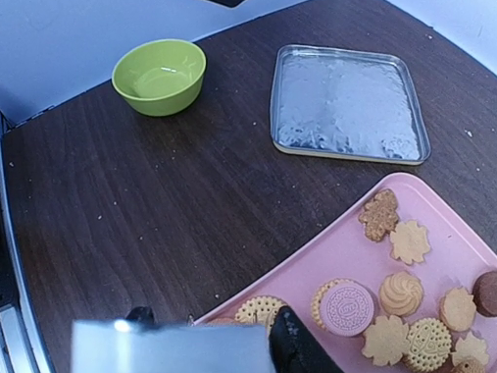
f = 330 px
Query: If you cut the picture in two and binned the half without the pink cookie, which half, left or right, did you bin?
A: left
B: right
Result: A
Query: The pink cookie would fall on which page of a book spread, left or right, if the image is printed mirrored?
A: right
B: left
Result: B
